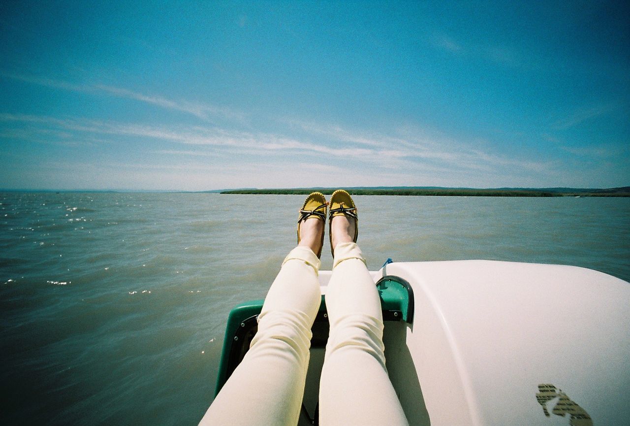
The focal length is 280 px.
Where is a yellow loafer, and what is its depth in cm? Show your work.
Location: (313, 210)
Edges: (314, 192), (317, 256)
Span in pixels = sqrt((317 - 314)^2 + (256 - 192)^2) = 64 px
Physical span: about 21.0 cm
Depth = focal length * physical span / span in pixels = 280 * 21.0 / 64 = 91.9 cm
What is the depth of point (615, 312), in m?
0.325
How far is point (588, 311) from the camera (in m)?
0.327
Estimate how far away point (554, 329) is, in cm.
31.6
